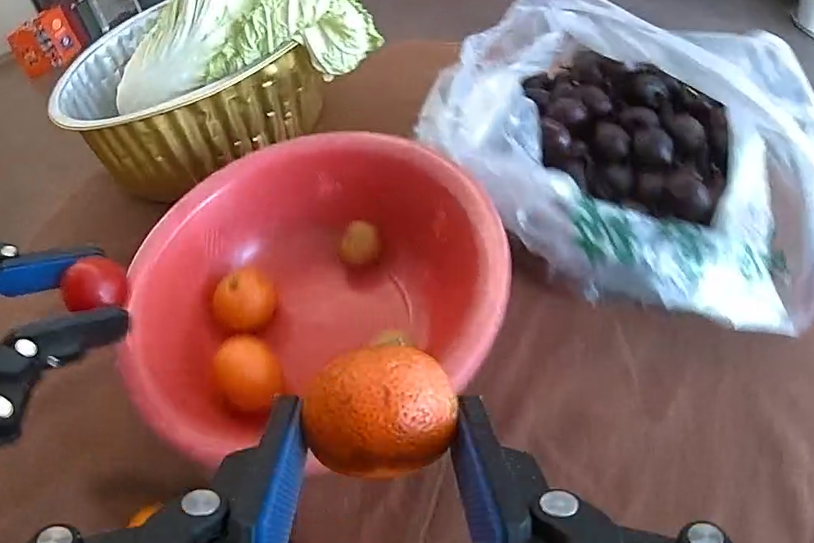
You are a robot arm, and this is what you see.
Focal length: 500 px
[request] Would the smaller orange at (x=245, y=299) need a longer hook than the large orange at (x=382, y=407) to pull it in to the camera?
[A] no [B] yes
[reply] B
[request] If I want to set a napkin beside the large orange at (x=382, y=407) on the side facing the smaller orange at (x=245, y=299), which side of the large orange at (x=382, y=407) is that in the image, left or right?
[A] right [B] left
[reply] B
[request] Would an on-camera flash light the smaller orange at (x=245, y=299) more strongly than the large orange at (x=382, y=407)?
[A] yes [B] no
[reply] B
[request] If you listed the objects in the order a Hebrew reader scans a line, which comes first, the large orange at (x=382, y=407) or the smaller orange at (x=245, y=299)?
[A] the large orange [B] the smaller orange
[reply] A
